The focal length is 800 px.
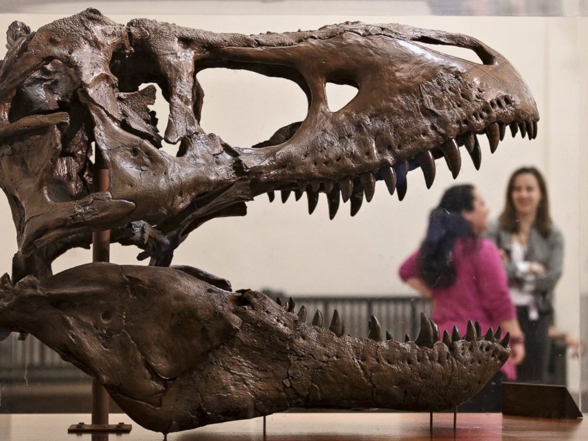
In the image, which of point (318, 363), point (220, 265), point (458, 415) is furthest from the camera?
point (220, 265)

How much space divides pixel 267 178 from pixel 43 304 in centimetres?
72

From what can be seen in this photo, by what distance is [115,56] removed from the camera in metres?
2.48

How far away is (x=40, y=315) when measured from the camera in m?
2.25

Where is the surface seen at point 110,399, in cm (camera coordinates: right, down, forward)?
(-80, 78, 348)

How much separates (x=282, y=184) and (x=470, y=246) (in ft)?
5.58

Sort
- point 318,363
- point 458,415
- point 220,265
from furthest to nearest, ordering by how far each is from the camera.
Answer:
point 220,265, point 458,415, point 318,363

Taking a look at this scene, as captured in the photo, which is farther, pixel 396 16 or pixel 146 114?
pixel 396 16

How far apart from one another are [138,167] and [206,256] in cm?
151

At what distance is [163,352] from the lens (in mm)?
2191

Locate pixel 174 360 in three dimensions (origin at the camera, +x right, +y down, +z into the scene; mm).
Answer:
(-327, 382, 2186)

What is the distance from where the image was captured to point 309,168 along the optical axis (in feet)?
7.20

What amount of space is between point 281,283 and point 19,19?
1.73 meters

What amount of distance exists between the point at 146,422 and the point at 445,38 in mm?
1449

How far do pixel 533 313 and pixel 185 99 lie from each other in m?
2.17

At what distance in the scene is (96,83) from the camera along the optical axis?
2311 mm

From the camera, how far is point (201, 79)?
147 inches

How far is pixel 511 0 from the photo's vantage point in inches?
149

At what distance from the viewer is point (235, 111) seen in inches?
144

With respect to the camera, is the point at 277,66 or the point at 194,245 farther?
the point at 194,245

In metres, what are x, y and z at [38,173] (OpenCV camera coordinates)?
(-0.72, -0.13, 2.26)

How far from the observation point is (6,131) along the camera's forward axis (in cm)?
231

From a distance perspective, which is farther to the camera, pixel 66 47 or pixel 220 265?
pixel 220 265
